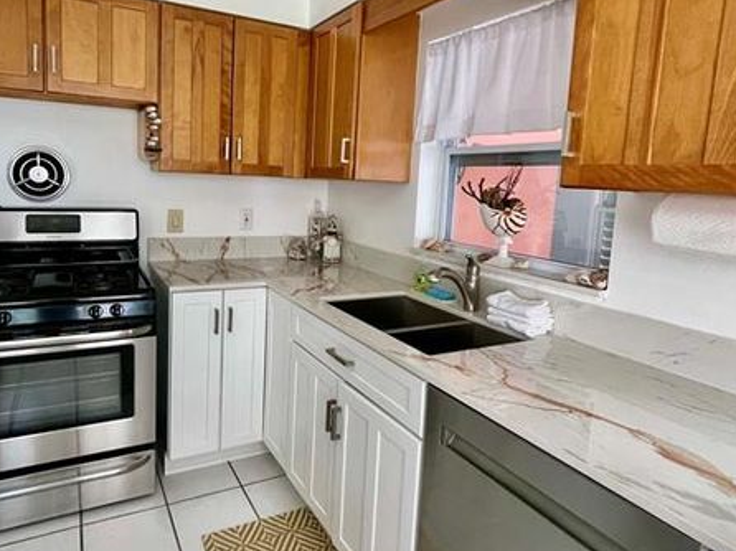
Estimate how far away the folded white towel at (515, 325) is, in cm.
160.8
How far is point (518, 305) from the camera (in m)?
1.63
